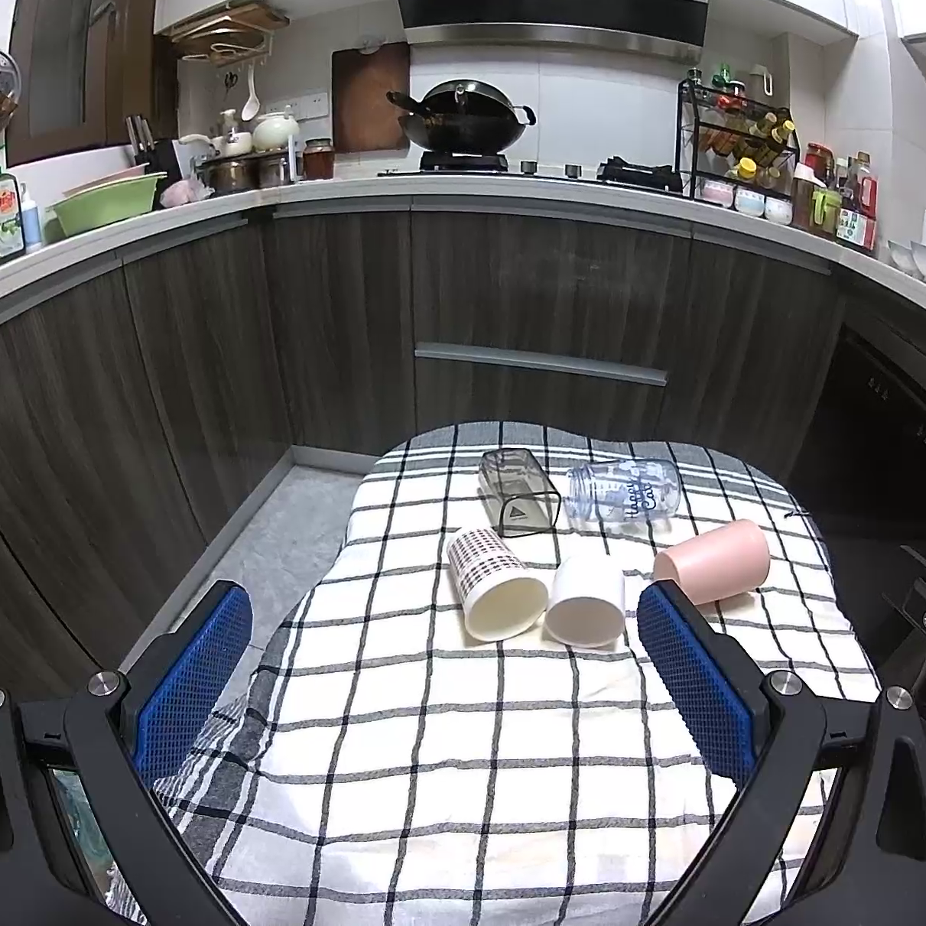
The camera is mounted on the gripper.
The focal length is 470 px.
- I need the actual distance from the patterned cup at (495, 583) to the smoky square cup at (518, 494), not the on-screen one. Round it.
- 0.20 meters
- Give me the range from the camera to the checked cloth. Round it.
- 0.30 meters
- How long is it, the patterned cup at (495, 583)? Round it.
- 0.10 meters
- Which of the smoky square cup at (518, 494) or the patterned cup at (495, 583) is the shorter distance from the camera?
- the patterned cup
